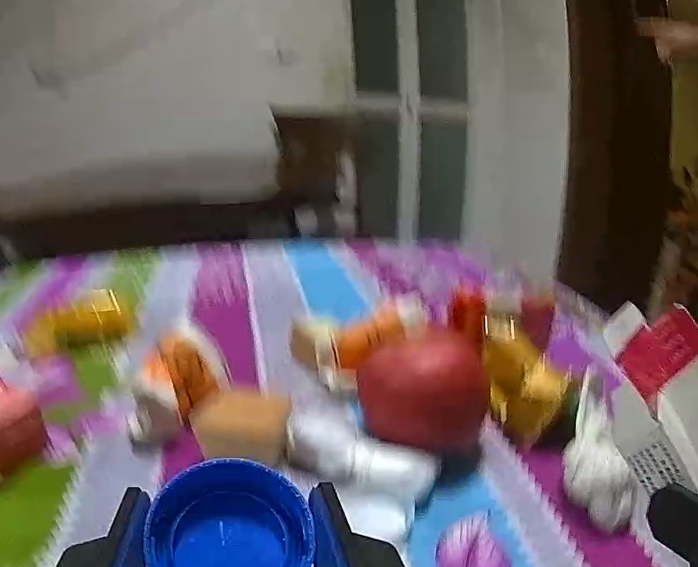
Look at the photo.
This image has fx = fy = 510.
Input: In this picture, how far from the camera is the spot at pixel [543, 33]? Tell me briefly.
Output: The camera is separated from the spot at pixel [543, 33] by 2.00 m.
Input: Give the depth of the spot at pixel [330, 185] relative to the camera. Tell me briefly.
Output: The depth of the spot at pixel [330, 185] is 1.33 m.
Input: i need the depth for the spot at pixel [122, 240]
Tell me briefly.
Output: The range from the camera to the spot at pixel [122, 240] is 1.05 m.
